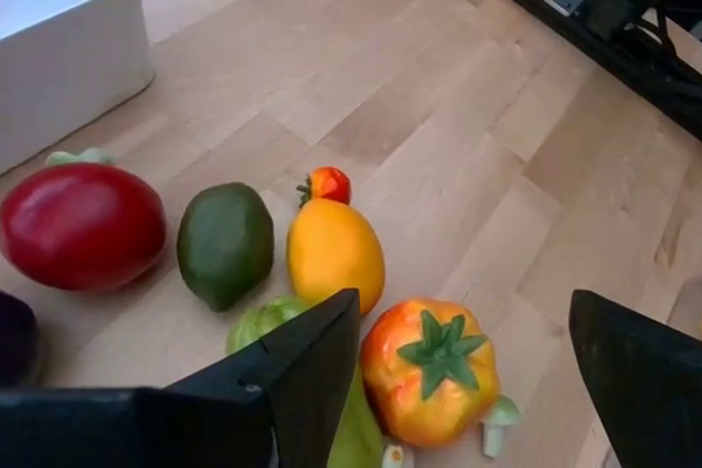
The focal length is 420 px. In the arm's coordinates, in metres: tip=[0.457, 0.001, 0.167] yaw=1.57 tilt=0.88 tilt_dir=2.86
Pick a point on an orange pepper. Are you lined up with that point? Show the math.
Orange pepper: pixel (429, 371)
Spot straight below the gripper: (361, 382)
Offset right in the image ≈ 0.033 m
Offset up in the image ≈ 0.006 m
Image right, in the arm's axes = (cos(yaw), sin(yaw)) = (cos(1.57), sin(1.57)) = (0.001, 1.000)
Image up, in the arm's axes = (-sin(yaw), cos(yaw)) = (-1.000, 0.001)
Move = offset right × image right + offset up × image up = 0.033 × (0.001, 1.000) + 0.006 × (-1.000, 0.001) = (-0.006, 0.033) m
Target = tip + move = (0.457, 0.001) + (-0.006, 0.033) = (0.451, 0.034) m
Length of the move = √((-0.006)² + 0.033²) = 0.034 m
Lined up (within 0.02 m)? 0.034 ≥ 0.02, so no
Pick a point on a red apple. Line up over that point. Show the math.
Red apple: pixel (81, 224)
Spot straight below the gripper: (361, 382)
Offset right in the image ≈ -0.142 m
Offset up in the image ≈ 0.065 m
Image right, in the arm's axes = (cos(yaw), sin(yaw)) = (cos(1.57), sin(1.57)) = (0.001, 1.000)
Image up, in the arm's axes = (-sin(yaw), cos(yaw)) = (-1.000, 0.001)
Move = offset right × image right + offset up × image up = -0.142 × (0.001, 1.000) + 0.065 × (-1.000, 0.001) = (-0.065, -0.142) m
Target = tip + move = (0.457, 0.001) + (-0.065, -0.142) = (0.392, -0.141) m
Length of the move = √((-0.065)² + (-0.142)²) = 0.156 m
Lined up already (within 0.02 m)? 0.156 ≥ 0.02, so no
